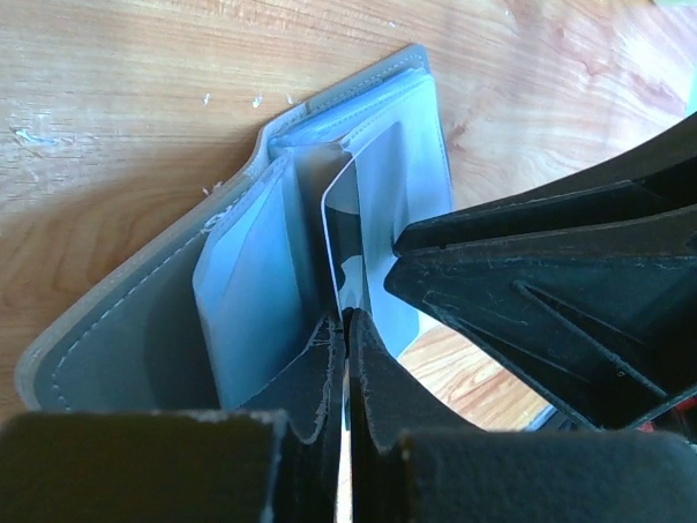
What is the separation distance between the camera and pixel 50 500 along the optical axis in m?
0.030

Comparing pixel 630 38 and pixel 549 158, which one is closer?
pixel 549 158

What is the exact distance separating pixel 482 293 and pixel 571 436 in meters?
0.110

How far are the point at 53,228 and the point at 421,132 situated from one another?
11.5 cm

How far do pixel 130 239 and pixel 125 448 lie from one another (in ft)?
0.289

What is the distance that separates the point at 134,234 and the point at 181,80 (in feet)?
0.119

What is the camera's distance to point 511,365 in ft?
0.478

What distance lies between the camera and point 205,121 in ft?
0.389

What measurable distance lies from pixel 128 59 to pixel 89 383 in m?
0.067

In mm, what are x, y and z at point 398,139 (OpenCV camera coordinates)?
(16, -38, 155)

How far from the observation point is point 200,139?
0.388ft

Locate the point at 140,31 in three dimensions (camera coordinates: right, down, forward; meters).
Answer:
(-0.043, -0.048, 0.103)

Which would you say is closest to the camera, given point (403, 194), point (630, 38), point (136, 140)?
point (136, 140)

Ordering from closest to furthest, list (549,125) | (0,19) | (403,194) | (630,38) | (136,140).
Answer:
1. (0,19)
2. (136,140)
3. (403,194)
4. (549,125)
5. (630,38)

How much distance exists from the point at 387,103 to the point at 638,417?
11.4cm

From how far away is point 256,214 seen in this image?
0.114 metres

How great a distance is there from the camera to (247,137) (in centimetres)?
12.8

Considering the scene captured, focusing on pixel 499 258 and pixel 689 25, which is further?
pixel 689 25

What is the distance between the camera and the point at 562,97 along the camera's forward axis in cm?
27.9

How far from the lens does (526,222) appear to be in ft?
0.482

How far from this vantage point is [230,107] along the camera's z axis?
4.83 inches

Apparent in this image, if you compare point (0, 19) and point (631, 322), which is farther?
point (631, 322)

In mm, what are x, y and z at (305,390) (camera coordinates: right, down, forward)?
(-8, 22, 87)
